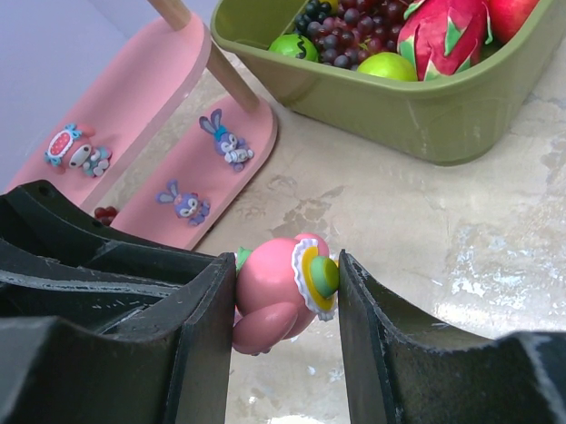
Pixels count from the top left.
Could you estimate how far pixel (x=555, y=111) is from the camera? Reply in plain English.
Relative to the camera, pixel (x=555, y=111) sits at a depth of 38.4 centimetres.
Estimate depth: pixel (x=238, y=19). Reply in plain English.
The z-distance from the camera to pixel (x=238, y=19) is 49.9 centimetres.
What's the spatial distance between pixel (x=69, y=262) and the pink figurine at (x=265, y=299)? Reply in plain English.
The distance separating pixel (x=69, y=262) and the pink figurine at (x=265, y=299) is roughly 11.6 centimetres.
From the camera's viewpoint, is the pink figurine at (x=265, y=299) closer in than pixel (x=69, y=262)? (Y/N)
Y.
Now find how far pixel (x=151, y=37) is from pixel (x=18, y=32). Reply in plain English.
The straight-line distance between pixel (x=18, y=32) and pixel (x=151, y=37) is 40.2 centimetres.
